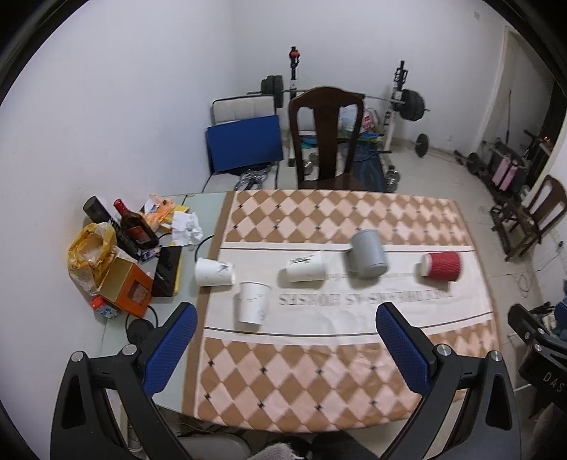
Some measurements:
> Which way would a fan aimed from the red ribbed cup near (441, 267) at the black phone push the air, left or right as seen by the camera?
left
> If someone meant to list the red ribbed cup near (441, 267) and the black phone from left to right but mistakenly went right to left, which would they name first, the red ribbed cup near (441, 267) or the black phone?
the red ribbed cup
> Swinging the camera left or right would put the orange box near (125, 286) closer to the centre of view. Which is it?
left
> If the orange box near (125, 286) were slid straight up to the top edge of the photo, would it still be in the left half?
yes
